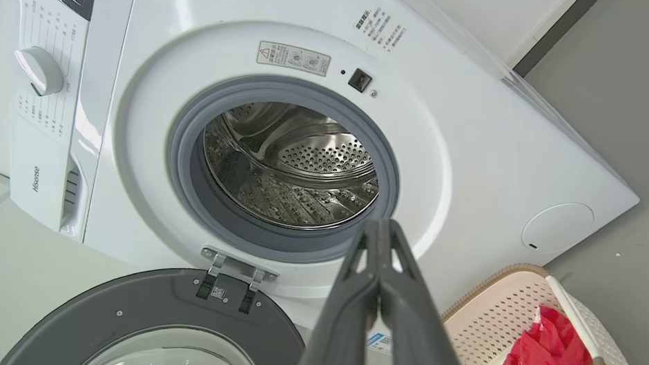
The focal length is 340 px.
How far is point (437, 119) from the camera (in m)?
0.425
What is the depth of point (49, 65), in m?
0.391
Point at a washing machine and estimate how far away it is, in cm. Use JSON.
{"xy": [328, 84], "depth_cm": 41.8}
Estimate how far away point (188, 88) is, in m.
0.419
